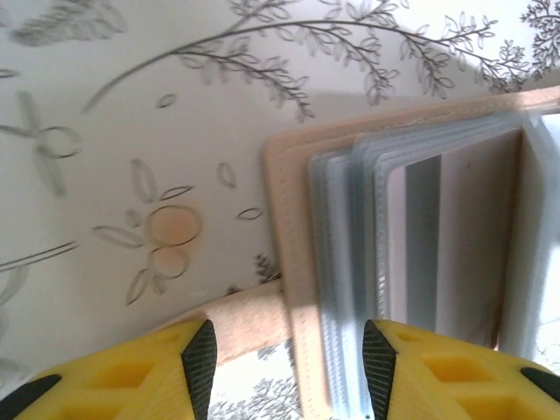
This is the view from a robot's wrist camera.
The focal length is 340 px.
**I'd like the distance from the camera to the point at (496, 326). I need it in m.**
0.136 m

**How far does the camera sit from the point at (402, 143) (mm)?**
92 mm

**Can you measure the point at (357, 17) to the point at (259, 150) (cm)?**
4.2 cm

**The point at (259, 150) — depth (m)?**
0.087 m

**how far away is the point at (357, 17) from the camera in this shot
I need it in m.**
0.086 m

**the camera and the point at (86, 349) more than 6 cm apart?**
yes

